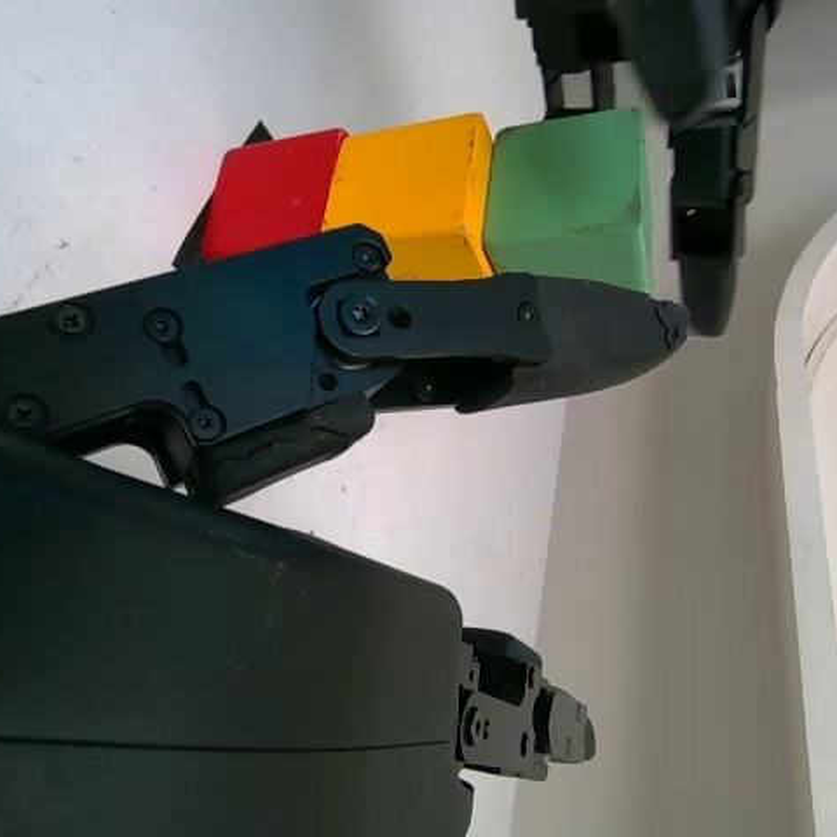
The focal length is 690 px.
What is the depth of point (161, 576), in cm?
6.1
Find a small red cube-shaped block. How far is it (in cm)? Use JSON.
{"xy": [272, 183], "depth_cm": 24.0}
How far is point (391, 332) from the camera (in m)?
0.089
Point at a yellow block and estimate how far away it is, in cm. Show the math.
Location: (412, 182)
Edge pixels: (330, 198), (485, 196)
Span in pixels = sqrt((485 - 330)^2 + (198 - 196)^2) = 155 px
Actual span: about 5.1 cm
Depth = focal length * actual span / span in pixels = 690 * 5.1 / 155 = 22.7 cm
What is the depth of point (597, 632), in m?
0.896
